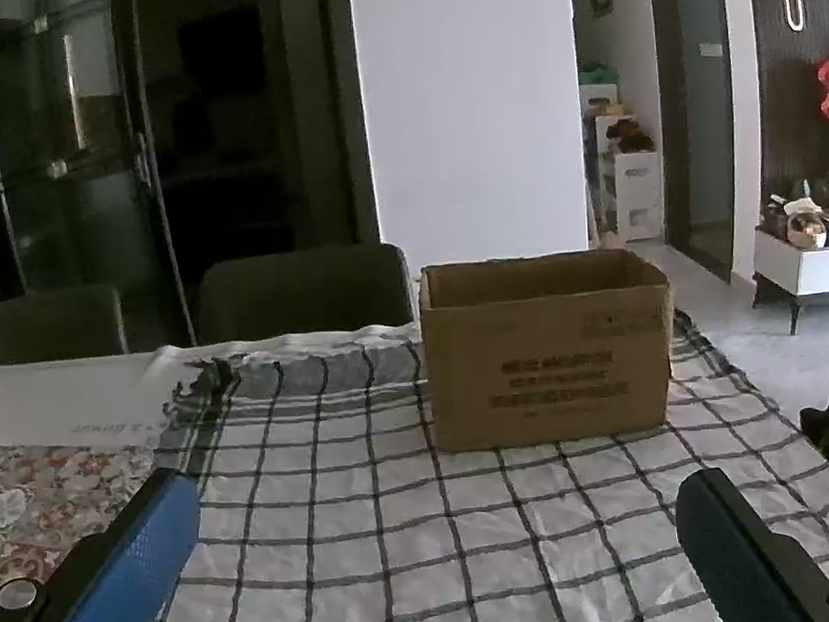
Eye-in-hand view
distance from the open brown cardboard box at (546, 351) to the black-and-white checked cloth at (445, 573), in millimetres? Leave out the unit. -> 211
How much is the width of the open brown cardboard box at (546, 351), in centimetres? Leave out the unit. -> 22.8
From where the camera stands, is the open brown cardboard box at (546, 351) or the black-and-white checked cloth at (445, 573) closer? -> black-and-white checked cloth
